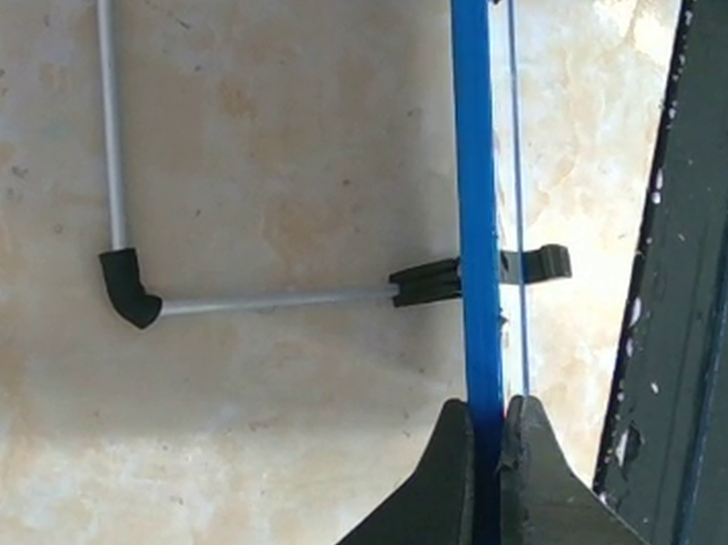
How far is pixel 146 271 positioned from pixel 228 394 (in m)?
0.049

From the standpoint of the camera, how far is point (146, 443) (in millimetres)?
291

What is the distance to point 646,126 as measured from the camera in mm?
425

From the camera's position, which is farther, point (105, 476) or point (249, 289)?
point (249, 289)

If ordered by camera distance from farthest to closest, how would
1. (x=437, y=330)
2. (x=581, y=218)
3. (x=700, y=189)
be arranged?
(x=700, y=189), (x=581, y=218), (x=437, y=330)

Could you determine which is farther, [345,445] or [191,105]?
[345,445]

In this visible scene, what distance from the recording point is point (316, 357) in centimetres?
32.4

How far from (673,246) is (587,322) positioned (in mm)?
71

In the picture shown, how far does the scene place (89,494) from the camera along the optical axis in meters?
0.282

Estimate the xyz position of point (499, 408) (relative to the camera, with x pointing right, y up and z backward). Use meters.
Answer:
(0.021, -0.021, -0.135)

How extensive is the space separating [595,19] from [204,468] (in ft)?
0.875

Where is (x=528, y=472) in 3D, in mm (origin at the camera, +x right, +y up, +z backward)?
(20, -25, -107)

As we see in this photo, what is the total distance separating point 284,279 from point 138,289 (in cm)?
5.2

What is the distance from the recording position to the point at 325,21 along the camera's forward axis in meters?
0.332

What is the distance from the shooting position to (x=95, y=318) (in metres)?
0.285

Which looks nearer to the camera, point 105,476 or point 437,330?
point 105,476

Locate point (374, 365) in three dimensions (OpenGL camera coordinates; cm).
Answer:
(0.5, -3.5, -33.6)

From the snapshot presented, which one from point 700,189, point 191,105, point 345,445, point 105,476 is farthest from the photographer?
point 700,189

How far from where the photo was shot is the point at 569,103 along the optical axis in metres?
0.396

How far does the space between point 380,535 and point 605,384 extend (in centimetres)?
33.5

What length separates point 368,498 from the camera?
1.090 feet

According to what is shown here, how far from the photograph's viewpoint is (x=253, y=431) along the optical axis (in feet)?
1.017
